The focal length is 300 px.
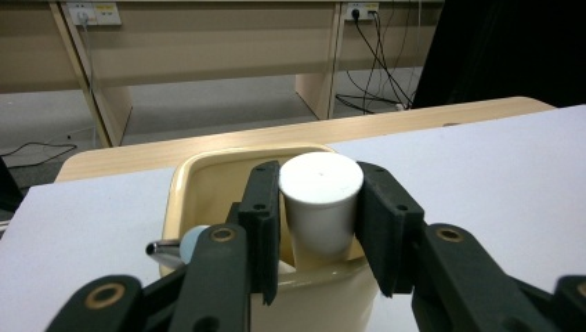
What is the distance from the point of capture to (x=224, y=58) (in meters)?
1.50

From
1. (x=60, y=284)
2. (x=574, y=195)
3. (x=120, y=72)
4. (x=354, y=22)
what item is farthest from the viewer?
(x=354, y=22)

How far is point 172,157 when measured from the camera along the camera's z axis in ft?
1.26

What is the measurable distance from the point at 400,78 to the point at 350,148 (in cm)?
169.4

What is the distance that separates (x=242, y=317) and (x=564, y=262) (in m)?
0.31

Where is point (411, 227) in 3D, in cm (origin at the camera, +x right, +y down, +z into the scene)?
(2.9, 1.5, 7.4)

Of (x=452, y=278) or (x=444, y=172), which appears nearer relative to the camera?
(x=452, y=278)

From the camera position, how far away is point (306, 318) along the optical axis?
0.297ft

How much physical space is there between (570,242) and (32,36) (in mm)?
1738

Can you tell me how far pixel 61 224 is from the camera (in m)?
0.26

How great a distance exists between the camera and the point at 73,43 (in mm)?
1272

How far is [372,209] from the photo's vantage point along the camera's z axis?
87mm

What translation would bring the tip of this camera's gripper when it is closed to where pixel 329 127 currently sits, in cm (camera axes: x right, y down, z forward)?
(4.8, -6.7, 35.1)

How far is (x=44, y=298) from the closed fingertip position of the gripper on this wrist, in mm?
214

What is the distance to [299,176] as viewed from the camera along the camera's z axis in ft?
0.33

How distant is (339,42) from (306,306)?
65.26 inches

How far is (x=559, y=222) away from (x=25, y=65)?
5.867 ft

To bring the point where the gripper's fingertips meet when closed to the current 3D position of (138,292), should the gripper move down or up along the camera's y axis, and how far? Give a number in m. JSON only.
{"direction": "down", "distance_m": 0.016}

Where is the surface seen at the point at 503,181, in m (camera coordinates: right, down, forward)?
(0.235, 0.017, 0.332)

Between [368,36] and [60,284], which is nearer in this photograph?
[60,284]

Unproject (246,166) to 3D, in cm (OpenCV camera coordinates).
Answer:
(-2.5, 0.0, 16.2)

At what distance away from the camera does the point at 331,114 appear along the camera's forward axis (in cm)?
185.3

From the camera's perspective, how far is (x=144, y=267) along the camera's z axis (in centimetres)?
22.4

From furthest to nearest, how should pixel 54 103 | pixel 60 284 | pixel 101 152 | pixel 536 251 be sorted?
1. pixel 54 103
2. pixel 101 152
3. pixel 536 251
4. pixel 60 284

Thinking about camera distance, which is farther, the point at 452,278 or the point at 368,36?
the point at 368,36

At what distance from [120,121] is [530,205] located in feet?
6.26

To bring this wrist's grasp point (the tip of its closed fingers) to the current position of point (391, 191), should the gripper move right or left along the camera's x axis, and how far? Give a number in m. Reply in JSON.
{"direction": "right", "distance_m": 0.019}
